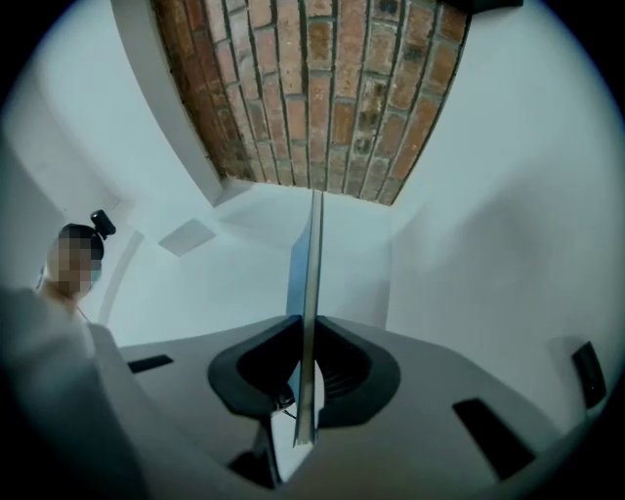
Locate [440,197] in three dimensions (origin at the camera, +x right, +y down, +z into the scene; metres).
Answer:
(0.230, -0.084, 0.205)

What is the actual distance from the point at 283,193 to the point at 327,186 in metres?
0.163

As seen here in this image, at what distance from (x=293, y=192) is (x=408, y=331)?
0.520 meters

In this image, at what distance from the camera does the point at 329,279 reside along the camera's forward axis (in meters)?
0.397

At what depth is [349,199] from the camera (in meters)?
0.489

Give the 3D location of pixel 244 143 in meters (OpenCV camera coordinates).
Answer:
(-0.216, -0.332, 0.400)

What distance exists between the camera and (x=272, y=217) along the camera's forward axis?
1.587 feet

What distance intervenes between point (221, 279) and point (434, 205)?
71.2cm

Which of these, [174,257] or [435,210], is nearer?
[435,210]

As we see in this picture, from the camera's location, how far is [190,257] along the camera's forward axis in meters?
0.591

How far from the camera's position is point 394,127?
258 millimetres

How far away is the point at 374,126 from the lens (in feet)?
0.897

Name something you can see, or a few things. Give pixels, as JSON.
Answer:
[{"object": "notebook", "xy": [311, 263]}]

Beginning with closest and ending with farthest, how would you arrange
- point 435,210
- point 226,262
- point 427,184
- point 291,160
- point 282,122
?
point 435,210
point 427,184
point 282,122
point 291,160
point 226,262

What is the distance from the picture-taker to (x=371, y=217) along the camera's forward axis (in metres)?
0.459

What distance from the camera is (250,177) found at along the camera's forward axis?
0.534m

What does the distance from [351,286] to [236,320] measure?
1.396ft

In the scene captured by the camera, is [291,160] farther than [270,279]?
No
